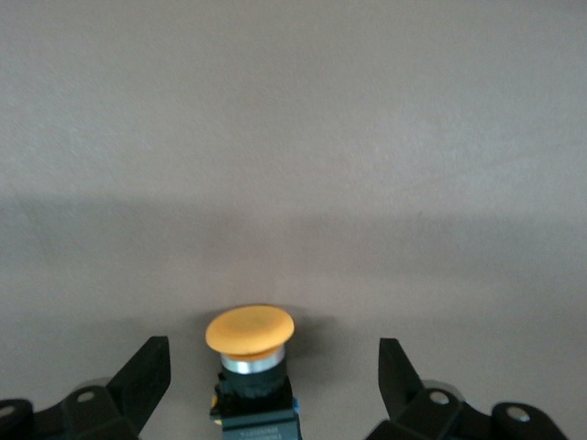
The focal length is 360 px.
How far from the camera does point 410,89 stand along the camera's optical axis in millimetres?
167

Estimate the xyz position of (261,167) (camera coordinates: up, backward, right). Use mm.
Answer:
(26, -165, -16)

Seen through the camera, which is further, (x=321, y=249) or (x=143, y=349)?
(x=321, y=249)

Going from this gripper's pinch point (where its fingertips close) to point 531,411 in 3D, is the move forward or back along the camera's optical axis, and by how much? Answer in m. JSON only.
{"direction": "back", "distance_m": 0.070}

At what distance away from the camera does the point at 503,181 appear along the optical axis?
175 millimetres

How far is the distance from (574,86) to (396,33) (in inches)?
3.65

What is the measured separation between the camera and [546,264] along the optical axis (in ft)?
0.597

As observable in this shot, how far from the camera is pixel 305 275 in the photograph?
6.82 inches

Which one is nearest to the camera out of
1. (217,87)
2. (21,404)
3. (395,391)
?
(21,404)

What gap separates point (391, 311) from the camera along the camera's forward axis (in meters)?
0.178

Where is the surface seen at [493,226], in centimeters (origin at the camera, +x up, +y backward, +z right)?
(-0.1, -17.7, 9.9)

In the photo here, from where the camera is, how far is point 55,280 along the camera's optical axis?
163 millimetres

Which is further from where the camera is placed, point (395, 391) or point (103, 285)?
point (103, 285)

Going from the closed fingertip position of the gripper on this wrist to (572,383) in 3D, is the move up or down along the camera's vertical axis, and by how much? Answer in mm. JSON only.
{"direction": "down", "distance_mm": 24}

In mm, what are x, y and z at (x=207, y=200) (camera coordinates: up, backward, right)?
(11, -165, -41)

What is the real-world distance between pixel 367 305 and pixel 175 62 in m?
0.145

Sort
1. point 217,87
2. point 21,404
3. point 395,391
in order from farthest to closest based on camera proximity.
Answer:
1. point 217,87
2. point 395,391
3. point 21,404

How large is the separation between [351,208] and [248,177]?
5.1 cm

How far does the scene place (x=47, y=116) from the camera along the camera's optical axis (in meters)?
0.156

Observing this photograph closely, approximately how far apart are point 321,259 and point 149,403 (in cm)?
9.3

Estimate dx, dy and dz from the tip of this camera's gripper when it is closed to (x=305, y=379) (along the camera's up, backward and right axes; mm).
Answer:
(-17, -15, 15)

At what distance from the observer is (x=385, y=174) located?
0.170 meters

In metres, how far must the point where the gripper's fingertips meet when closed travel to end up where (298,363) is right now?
0.019

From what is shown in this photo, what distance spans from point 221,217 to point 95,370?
0.096 metres

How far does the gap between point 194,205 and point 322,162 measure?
63 mm

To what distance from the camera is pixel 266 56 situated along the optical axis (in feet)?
0.526
